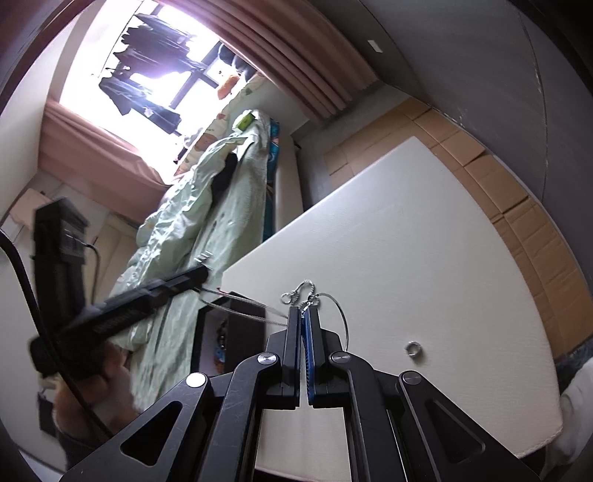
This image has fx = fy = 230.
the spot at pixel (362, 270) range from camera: 23cm
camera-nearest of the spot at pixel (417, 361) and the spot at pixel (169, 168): the spot at pixel (417, 361)
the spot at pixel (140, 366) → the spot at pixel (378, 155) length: 145cm
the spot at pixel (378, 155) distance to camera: 95cm
